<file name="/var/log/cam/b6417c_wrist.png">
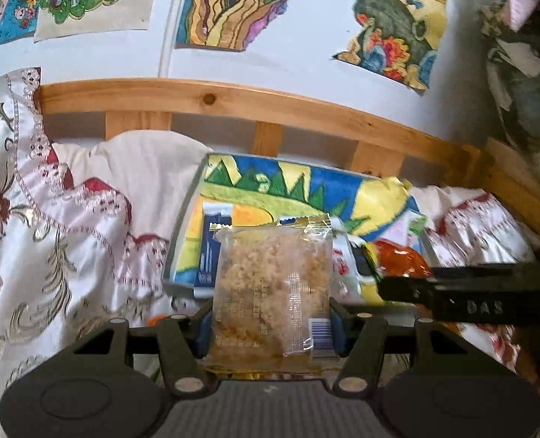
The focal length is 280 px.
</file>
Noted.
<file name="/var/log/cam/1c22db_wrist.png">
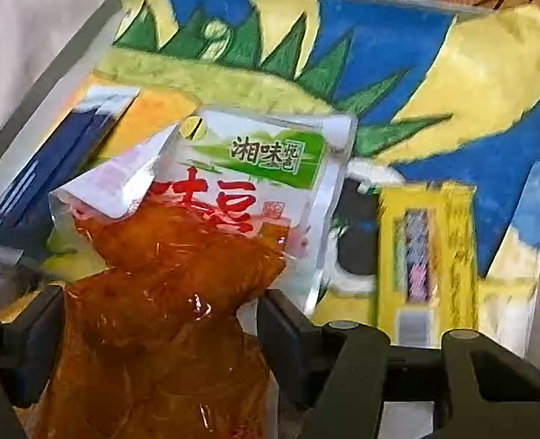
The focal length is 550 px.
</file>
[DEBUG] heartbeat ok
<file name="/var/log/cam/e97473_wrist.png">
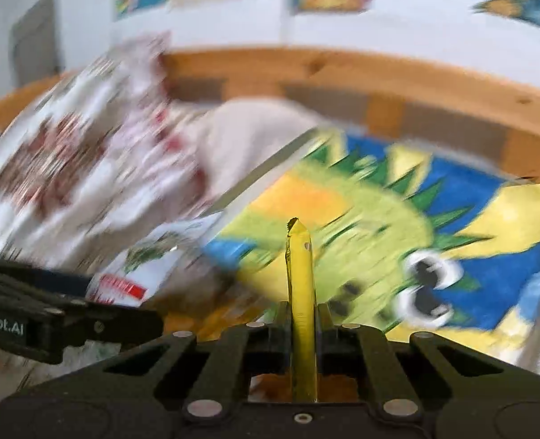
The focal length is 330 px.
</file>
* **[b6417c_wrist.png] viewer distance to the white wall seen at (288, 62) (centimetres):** 45.3
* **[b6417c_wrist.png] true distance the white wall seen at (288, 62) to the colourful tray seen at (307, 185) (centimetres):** 23.4
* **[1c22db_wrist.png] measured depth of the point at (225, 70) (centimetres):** 38.6
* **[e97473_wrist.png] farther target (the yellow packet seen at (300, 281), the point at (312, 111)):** point at (312, 111)
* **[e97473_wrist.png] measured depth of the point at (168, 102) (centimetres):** 54.8
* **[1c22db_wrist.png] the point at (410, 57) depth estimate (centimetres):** 35.7
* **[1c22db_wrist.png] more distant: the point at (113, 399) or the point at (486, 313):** point at (486, 313)
